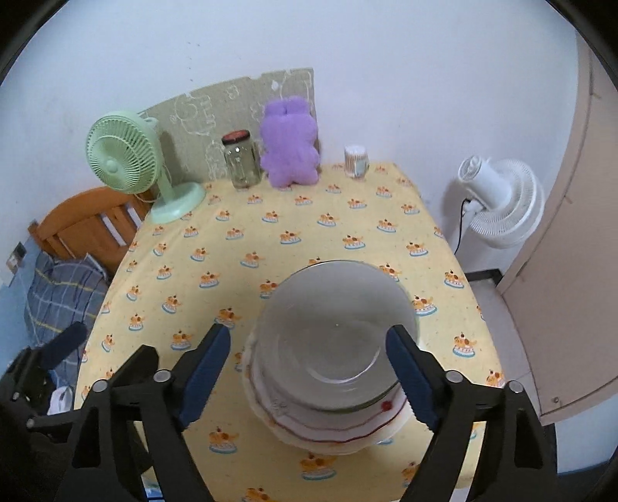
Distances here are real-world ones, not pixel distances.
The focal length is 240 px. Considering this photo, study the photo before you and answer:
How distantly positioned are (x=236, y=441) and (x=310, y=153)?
555mm

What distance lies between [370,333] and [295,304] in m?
0.07

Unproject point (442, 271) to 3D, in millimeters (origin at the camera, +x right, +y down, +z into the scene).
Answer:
(227, 11, 356)

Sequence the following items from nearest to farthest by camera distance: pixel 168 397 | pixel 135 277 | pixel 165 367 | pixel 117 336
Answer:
pixel 168 397
pixel 165 367
pixel 117 336
pixel 135 277

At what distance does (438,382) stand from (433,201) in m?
0.81

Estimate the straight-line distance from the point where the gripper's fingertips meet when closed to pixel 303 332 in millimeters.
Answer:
80

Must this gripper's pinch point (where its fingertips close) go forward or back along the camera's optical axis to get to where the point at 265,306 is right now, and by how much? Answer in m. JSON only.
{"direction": "forward", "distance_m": 0.069}

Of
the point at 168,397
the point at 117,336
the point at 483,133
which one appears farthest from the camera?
the point at 483,133

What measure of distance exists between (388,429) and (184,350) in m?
0.29

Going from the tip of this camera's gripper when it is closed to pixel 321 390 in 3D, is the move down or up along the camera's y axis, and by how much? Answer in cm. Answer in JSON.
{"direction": "down", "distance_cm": 6.0}

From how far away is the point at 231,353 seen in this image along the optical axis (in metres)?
0.30

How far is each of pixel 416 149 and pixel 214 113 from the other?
0.57 metres

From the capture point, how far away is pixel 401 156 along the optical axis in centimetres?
61.2

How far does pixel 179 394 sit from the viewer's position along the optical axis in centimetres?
6.4

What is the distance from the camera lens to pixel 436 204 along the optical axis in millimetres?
737

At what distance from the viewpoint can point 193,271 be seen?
0.41 metres

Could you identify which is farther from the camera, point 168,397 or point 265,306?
point 265,306

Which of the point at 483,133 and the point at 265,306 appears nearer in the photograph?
the point at 265,306

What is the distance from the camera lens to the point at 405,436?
201 mm

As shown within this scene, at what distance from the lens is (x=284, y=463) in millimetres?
199

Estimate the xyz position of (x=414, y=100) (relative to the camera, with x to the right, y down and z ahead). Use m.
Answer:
(0.288, -0.440, 0.479)

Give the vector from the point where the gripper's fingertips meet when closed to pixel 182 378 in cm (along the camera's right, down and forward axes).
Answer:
(-4.6, 0.5, -5.8)

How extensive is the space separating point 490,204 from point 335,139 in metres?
0.47

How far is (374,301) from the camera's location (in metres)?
0.20

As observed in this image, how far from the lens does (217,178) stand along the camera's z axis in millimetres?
639

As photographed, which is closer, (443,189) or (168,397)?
(168,397)

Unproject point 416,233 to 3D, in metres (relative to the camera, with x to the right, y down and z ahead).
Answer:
(0.208, -0.060, 0.418)
